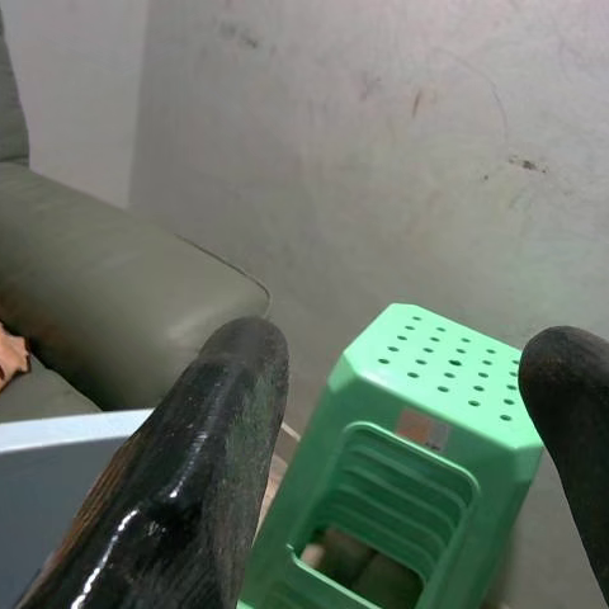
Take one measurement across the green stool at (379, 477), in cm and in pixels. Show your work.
Physical span ≈ 28.2 cm
Edge pixels: (301, 444), (509, 533)
Span in pixels = √((509 - 301)² + (533 - 444)²) = 226 px
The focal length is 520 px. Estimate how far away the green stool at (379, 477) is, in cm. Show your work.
Depth = focal length × physical span / span in pixels = 520 × 28.2 / 226 = 64.9 cm
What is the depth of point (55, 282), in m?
0.77
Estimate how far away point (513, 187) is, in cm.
82.9
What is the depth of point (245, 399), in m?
0.07
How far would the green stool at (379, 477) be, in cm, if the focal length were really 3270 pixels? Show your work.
Depth = focal length × physical span / span in pixels = 3270 × 28.2 / 226 = 408.0 cm
